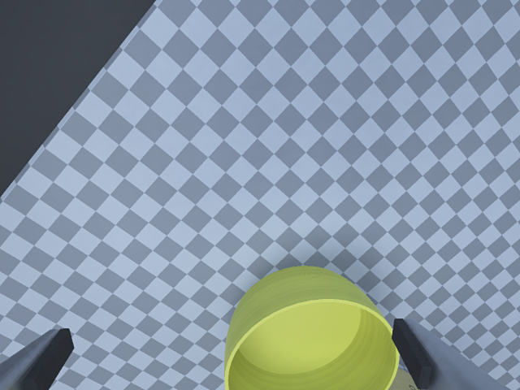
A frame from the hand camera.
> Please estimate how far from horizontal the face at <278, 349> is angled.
about 0°
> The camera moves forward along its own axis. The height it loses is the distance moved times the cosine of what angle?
about 22°
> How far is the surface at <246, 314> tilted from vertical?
about 3°
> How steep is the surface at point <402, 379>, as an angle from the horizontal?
about 90°
